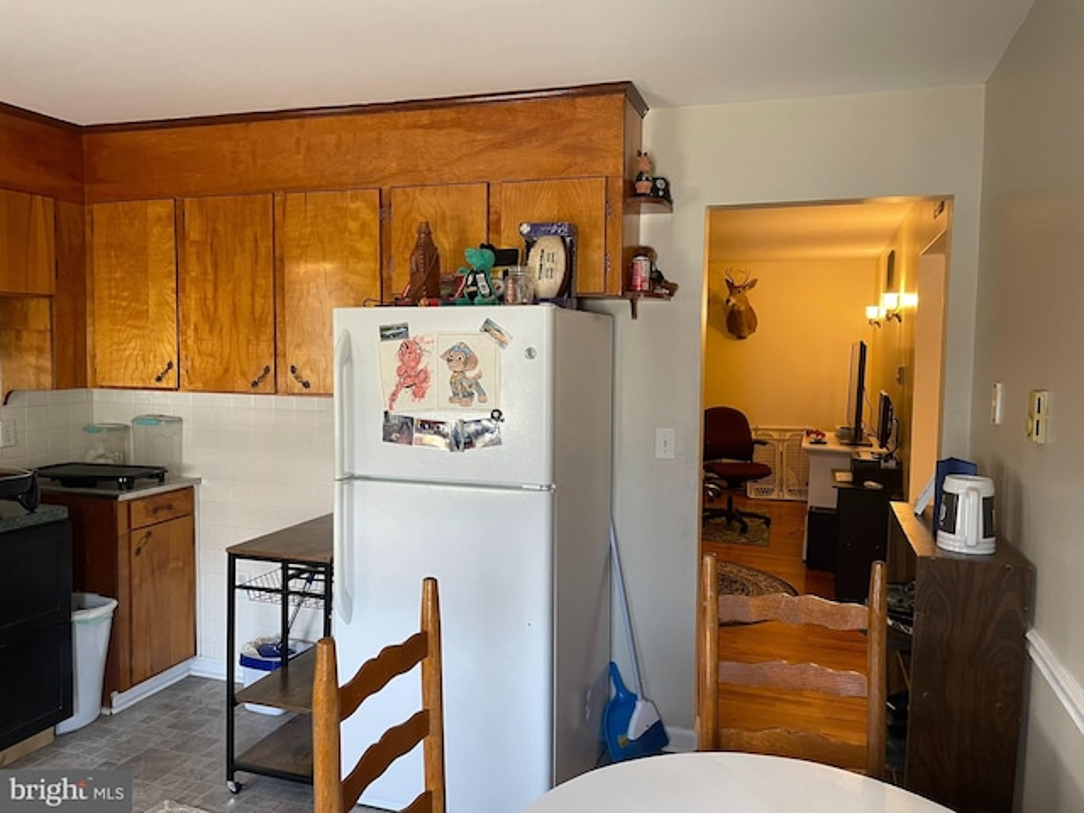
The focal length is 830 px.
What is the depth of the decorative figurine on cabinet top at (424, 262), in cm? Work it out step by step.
Opposite edges: (423, 222), (423, 299)
Physical size ≈ 25.6 cm
Size in pixels = 299 - 222 = 77 px
Depth = focal length · physical size / size in pixels = 830 · 25.6 / 77 = 275.9 cm
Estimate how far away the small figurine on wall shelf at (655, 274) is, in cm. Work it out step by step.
Opposite edges: (649, 246), (649, 295)
Physical size ≈ 17.0 cm
Size in pixels = 295 - 246 = 49 px
Depth = focal length · physical size / size in pixels = 830 · 17.0 / 49 = 288.0 cm
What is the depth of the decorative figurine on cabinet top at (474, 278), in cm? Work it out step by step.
Opposite edges: (480, 245), (480, 304)
Physical size ≈ 18.3 cm
Size in pixels = 304 - 245 = 59 px
Depth = focal length · physical size / size in pixels = 830 · 18.3 / 59 = 257.4 cm
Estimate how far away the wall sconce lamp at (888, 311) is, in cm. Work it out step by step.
Opposite edges: (865, 311), (917, 303)
Physical size ≈ 38.9 cm
Size in pixels = √((917 - 865)² + (311 - 303)²) = 53 px
Depth = focal length · physical size / size in pixels = 830 · 38.9 / 53 = 609.2 cm
